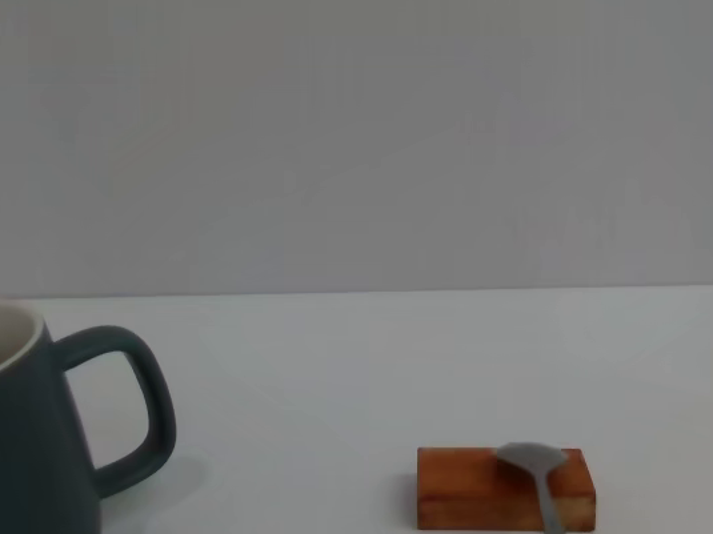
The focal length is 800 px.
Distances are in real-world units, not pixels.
* **the spot at pixel (x=293, y=333) ↔ the spot at pixel (x=605, y=27) distance:** 23 centimetres
* **camera range to the reddish-brown block:** 28 centimetres
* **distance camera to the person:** no person in view
